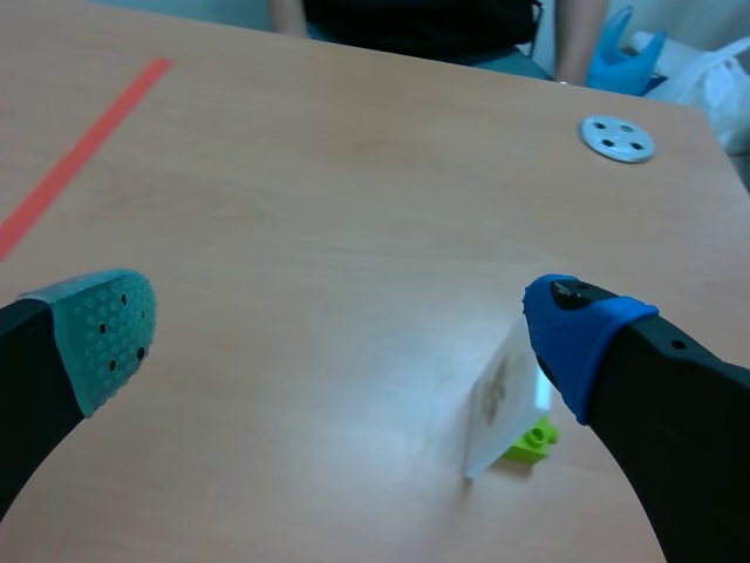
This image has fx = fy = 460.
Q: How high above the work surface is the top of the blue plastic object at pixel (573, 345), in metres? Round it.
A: Approx. 0.20 m.
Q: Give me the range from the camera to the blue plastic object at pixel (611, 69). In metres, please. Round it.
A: Approx. 1.36 m.
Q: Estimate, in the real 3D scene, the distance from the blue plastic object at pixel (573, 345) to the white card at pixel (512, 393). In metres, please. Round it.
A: Approx. 0.13 m.
